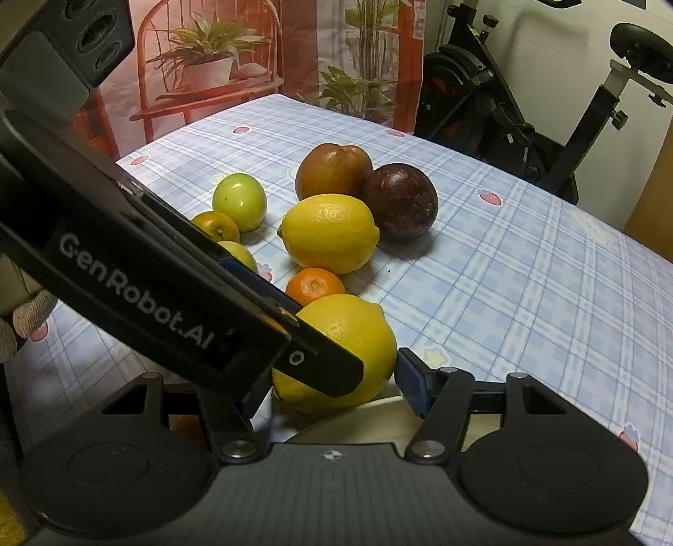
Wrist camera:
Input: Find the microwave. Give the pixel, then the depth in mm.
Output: I can't see the microwave here.
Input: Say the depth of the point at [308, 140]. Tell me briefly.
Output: It's 399 mm away.
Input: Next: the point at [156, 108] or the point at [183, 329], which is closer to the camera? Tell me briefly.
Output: I'd say the point at [183, 329].
